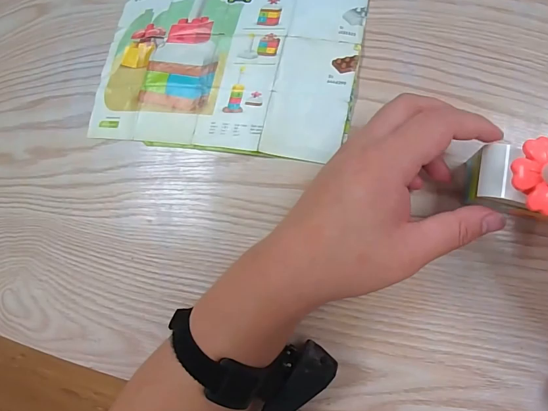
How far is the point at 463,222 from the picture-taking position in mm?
205

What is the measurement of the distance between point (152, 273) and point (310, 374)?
0.535 feet

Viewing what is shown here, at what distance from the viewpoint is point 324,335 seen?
28.9 centimetres

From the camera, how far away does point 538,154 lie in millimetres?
177

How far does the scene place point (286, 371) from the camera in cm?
24.9

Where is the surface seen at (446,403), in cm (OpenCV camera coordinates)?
(13.1, 14.5, 26.0)

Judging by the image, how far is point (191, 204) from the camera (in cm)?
32.6

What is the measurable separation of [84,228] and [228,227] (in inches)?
5.91

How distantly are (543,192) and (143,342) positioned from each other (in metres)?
0.32

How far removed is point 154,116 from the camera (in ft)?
1.11

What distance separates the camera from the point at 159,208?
33.4 centimetres

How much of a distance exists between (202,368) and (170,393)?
0.04 metres

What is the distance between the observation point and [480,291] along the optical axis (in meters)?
0.26

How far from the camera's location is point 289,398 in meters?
0.26

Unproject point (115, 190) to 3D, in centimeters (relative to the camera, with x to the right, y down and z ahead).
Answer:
(-14.2, -1.8, 34.9)

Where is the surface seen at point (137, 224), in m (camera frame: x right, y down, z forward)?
(-0.118, 0.013, 0.339)

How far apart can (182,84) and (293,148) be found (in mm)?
114
